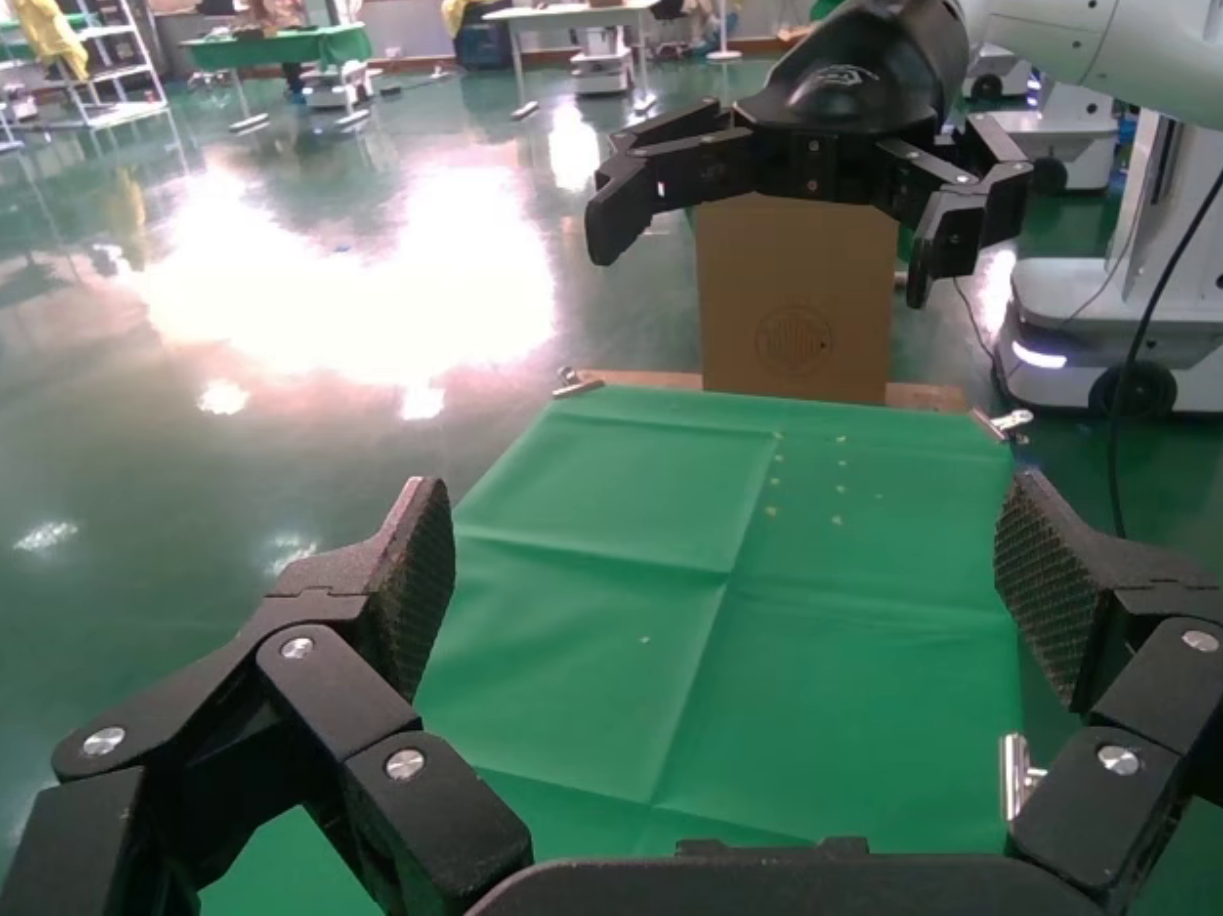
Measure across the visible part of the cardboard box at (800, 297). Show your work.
Real size: about 35.2 cm
Edges: (700, 290), (892, 305)
Size in pixels = sqrt((892 - 700)^2 + (305 - 290)^2) = 193 px
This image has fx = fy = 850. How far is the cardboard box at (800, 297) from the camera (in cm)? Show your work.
Depth = focal length * real size / size in pixels = 850 * 35.2 / 193 = 155.0 cm
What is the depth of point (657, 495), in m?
0.904
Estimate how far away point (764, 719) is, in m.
0.657
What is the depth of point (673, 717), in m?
0.661
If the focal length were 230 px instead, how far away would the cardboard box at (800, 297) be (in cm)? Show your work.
Depth = focal length * real size / size in pixels = 230 * 35.2 / 193 = 41.9 cm
